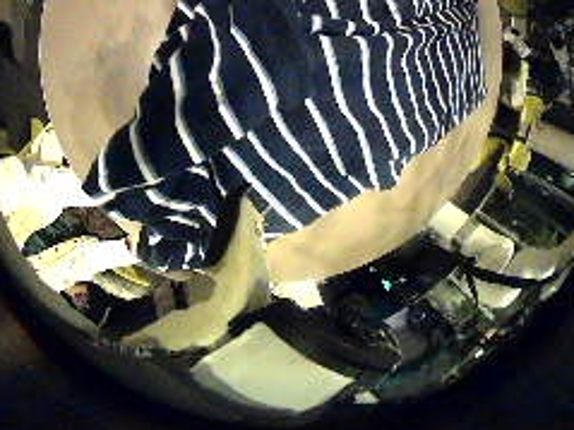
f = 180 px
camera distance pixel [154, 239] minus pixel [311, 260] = -20.9 centimetres.
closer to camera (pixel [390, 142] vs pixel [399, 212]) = Pixel [390, 142].
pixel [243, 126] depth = 10.4 centimetres.
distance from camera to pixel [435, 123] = 16.9 centimetres.
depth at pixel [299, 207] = 20.2 centimetres.
